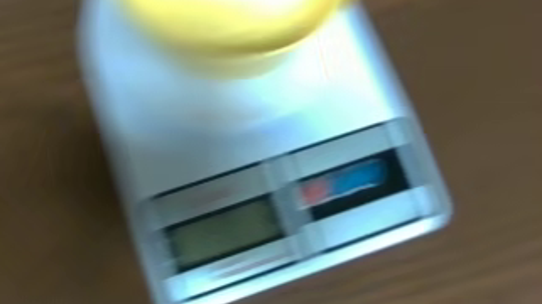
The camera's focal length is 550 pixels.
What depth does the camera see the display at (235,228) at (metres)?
0.279 metres
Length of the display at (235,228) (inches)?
2.2 inches
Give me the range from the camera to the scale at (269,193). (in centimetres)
28.3 centimetres
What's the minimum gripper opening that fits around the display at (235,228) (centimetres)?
2.2 centimetres
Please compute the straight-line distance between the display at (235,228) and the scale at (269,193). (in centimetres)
2.5 centimetres
